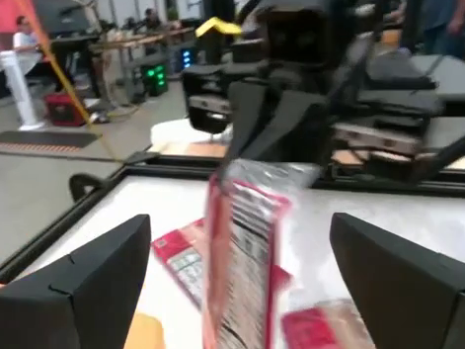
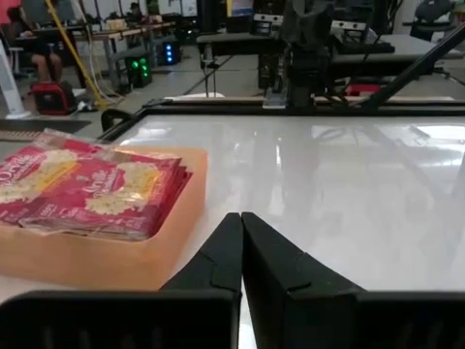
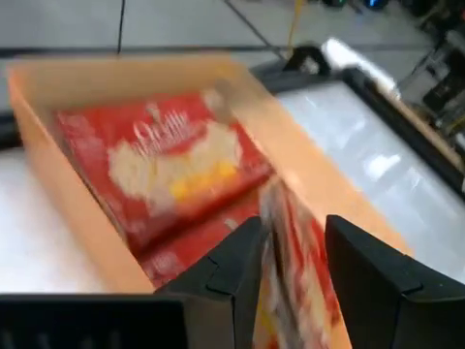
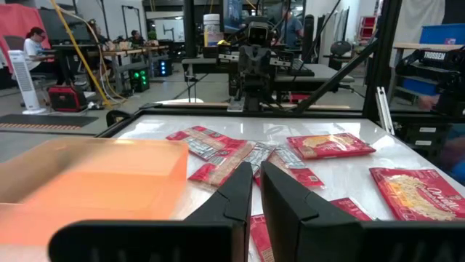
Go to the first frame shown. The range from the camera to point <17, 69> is 3.66 metres.
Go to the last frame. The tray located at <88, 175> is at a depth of 0.43 metres.
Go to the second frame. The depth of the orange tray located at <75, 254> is 0.25 metres.
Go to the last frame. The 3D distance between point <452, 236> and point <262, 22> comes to 0.67 metres.
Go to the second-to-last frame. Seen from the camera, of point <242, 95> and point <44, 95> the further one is point <242, 95>.
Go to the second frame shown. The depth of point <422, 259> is 0.30 metres.
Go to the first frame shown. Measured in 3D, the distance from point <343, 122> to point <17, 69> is 4.52 metres.
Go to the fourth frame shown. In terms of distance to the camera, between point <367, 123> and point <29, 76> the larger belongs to point <29, 76>.
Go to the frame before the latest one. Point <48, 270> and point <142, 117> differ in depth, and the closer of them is point <48, 270>.
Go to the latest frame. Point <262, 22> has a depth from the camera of 0.62 metres.
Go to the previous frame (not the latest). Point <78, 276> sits 0.19 metres from the camera.
